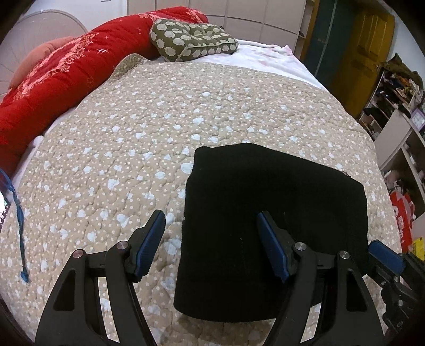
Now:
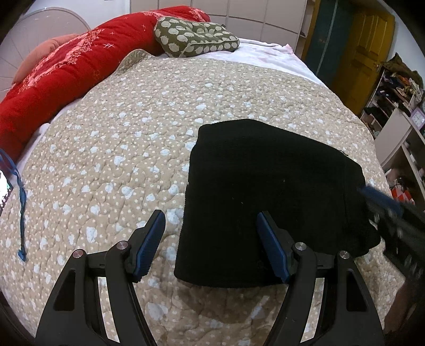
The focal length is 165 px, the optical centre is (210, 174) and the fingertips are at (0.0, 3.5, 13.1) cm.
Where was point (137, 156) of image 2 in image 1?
[131, 179]
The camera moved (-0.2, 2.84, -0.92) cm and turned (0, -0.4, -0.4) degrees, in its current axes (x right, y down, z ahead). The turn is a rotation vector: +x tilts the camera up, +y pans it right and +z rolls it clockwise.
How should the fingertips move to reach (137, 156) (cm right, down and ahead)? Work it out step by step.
Same point in image 1: (131, 179)
Lens distortion: too large to triangulate
Depth ≈ 19.2 cm
Right of the camera ≈ -9.1 cm
Down from the camera ≈ -2.3 cm
Offset = (right, down, depth) - fingertips = (-9.1, -2.3, 19.2) - (0.0, 3.5, 13.1) = (-9.1, -5.8, 6.1) cm
Between the fingers? no
